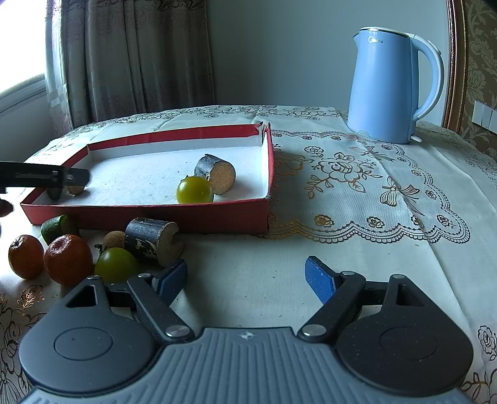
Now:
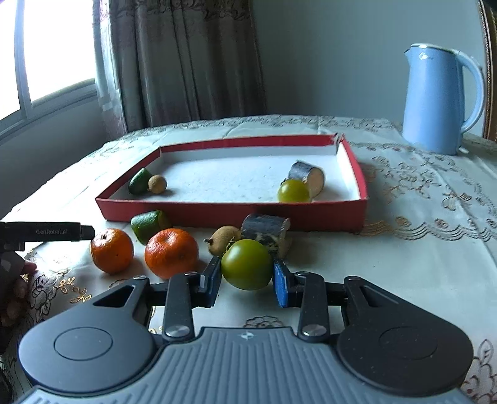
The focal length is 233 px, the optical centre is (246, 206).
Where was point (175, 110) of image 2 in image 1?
[121, 103]
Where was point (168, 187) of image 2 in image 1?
[86, 187]
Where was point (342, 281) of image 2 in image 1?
[229, 294]
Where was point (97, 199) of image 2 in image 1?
[21, 204]
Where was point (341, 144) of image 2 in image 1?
[265, 134]
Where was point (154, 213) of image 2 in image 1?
[59, 218]
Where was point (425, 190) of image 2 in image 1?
[361, 182]
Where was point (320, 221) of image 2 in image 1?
[214, 223]
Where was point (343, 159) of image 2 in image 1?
[264, 151]
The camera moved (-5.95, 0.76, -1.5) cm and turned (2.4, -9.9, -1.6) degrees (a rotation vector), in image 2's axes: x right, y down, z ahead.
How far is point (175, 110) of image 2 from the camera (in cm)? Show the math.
In image 1: (121, 103)
Lens distortion: too large to triangulate
Estimated depth ~ 91.5 cm
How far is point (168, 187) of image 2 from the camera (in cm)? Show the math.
In image 1: (86, 187)
Lens distortion: too large to triangulate
Estimated depth ~ 31.7 cm
